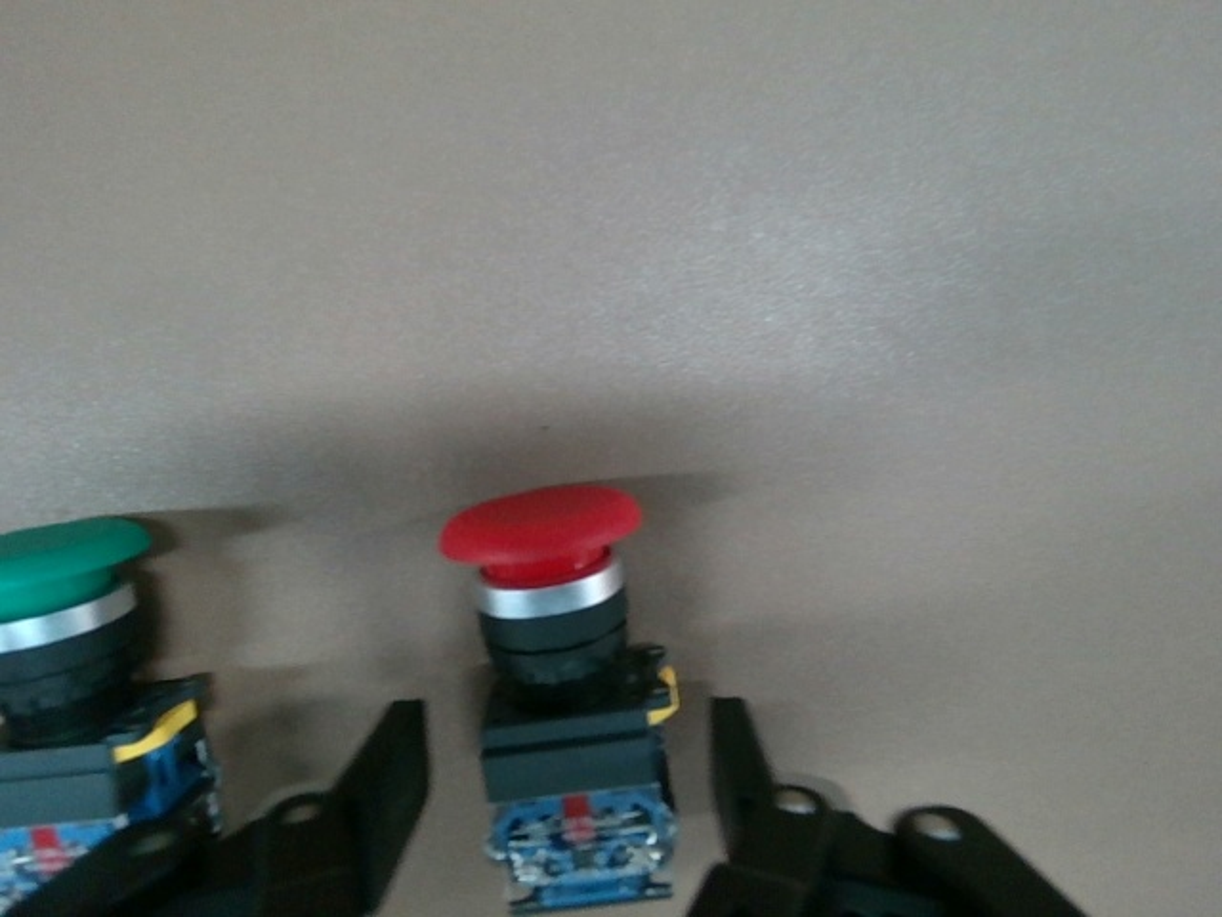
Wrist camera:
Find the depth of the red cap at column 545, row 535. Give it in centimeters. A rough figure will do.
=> Depth: 14 centimeters.
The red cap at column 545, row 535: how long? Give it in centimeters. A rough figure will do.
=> Roughly 4 centimeters at its longest.
